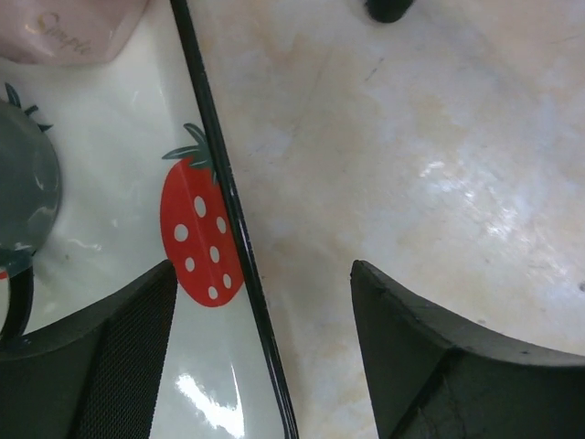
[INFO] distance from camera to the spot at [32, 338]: 2.9 inches
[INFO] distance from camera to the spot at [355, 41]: 6.8 inches
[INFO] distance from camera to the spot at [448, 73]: 6.8 inches
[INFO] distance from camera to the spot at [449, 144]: 6.9 inches
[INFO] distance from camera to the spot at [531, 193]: 6.9 inches
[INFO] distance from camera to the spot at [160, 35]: 6.9 inches
